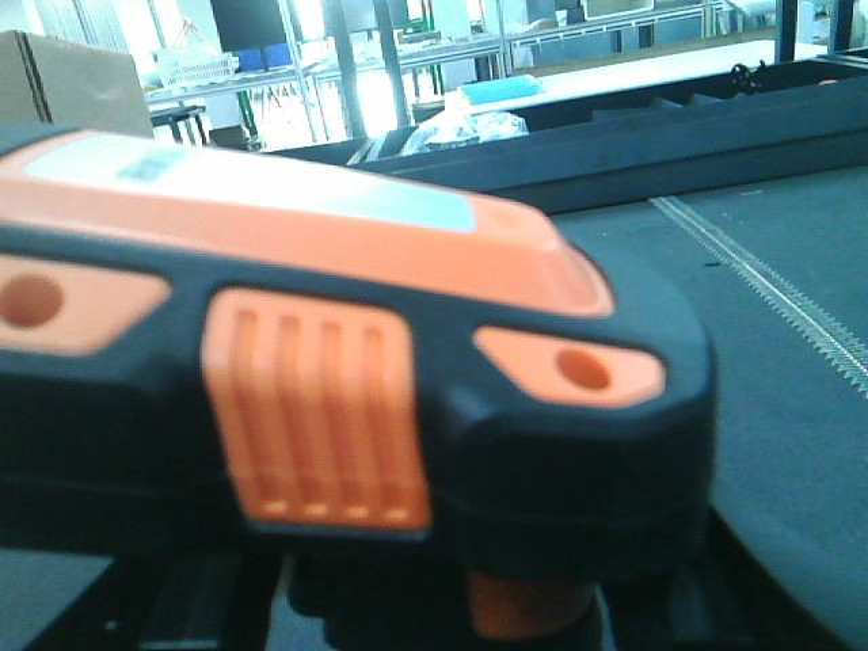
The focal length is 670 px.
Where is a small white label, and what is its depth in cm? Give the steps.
Location: (98, 162)
Edges: (47, 153), (472, 210)
Span in pixels = sqrt((472 - 47)^2 + (210 - 153)^2) = 429 px
Physical span ≈ 5.3 cm
Distance from the camera = focal length * physical span / span in pixels = 670 * 5.3 / 429 = 8.3 cm
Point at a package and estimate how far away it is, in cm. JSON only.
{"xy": [61, 82], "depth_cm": 82.3}
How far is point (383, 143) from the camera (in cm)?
163.8
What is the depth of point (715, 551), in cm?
9.0
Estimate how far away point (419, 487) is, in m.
0.068
